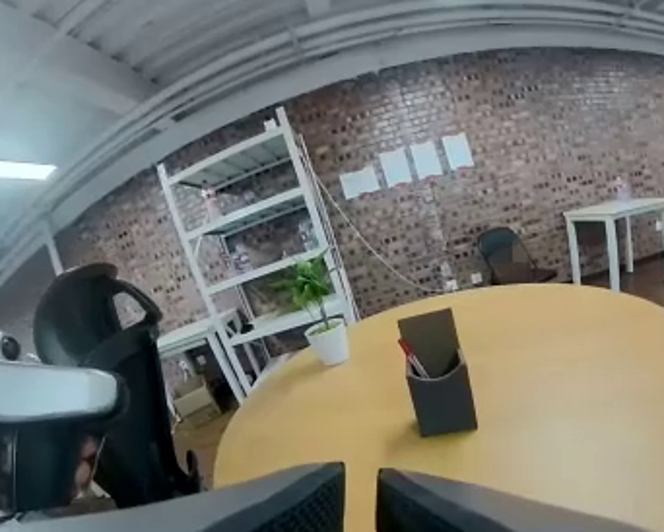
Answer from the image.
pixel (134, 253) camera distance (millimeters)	2765
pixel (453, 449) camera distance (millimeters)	306
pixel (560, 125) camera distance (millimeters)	2213
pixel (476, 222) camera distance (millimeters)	2384
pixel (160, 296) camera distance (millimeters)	2781
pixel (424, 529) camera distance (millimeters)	60
